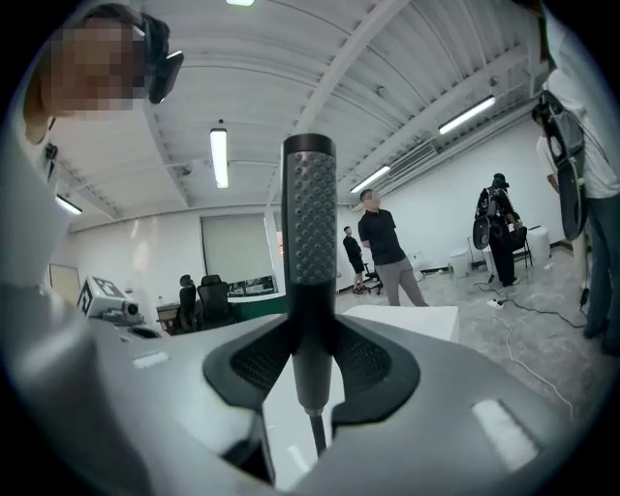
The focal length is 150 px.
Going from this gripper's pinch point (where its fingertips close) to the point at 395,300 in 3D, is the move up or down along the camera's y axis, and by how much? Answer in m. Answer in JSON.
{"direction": "down", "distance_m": 0.601}

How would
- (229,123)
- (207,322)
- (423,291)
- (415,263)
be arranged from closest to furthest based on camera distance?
(229,123) → (207,322) → (423,291) → (415,263)

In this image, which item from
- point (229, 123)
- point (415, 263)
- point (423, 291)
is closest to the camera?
point (229, 123)

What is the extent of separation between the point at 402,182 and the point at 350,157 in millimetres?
1565

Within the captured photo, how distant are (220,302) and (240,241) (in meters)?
1.53

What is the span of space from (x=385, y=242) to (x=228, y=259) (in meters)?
3.10

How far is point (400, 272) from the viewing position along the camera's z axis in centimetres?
143.1

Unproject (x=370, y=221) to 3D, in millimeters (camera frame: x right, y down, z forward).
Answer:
(597, -232, 1497)

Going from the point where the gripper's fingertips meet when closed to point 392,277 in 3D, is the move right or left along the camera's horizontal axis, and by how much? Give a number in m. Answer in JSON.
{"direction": "right", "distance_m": 0.848}

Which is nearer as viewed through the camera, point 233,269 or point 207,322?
point 207,322

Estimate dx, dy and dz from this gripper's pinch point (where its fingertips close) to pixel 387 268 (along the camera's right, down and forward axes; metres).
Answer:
(0.780, 0.224, 1.350)

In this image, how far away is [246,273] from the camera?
312.1 centimetres

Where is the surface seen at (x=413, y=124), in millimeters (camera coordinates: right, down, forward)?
(1596, -1924, 1701)

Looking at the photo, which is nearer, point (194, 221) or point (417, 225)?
point (194, 221)

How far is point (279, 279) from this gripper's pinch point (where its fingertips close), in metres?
3.50

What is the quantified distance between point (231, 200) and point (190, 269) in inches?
68.58

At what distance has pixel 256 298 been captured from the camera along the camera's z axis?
245.2 cm

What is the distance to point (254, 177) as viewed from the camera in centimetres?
255.3

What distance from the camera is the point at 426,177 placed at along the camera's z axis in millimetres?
2728

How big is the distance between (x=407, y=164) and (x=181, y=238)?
5.12 meters

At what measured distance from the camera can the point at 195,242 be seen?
8.603ft

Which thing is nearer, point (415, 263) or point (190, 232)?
point (190, 232)

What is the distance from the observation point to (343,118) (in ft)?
5.49

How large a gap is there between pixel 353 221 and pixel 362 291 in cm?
221.3

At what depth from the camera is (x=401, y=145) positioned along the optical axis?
2335 millimetres

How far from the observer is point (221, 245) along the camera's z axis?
9.684ft

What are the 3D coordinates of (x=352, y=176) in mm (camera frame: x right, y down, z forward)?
(863, -1528, 3146)
